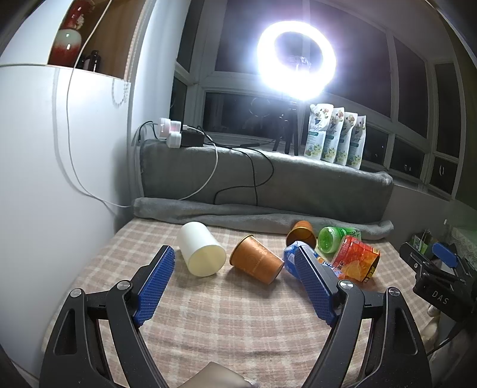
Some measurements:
[request] Can I get the width of the white cup near [200, 249], in cm? Spell it out.
[reply] Seven centimetres
[request] What's the as-the-crow-flies distance from the desk near [227, 322] to the brown paper cup near [257, 263], in cm? Spell it out.
[reply] Twelve centimetres
